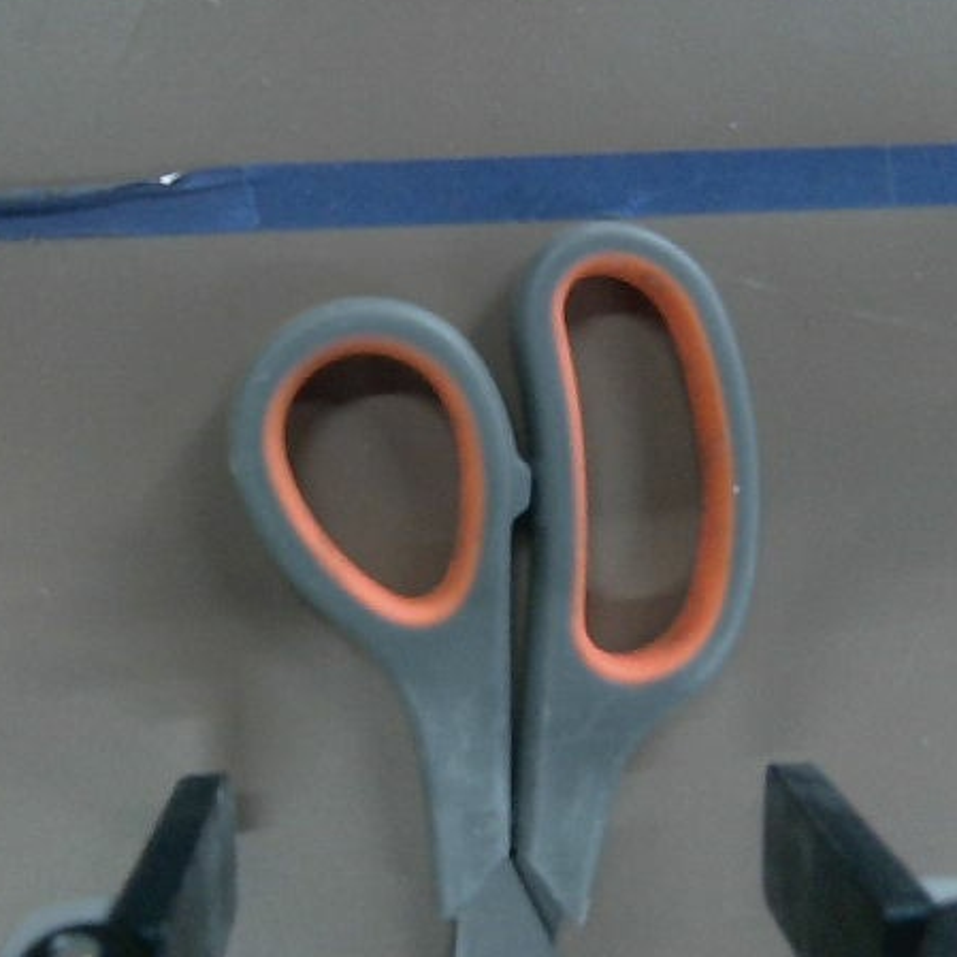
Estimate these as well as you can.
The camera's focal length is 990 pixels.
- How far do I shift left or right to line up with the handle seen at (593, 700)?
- Estimate: 1.4 centimetres right.
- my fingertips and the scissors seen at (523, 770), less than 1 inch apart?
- yes
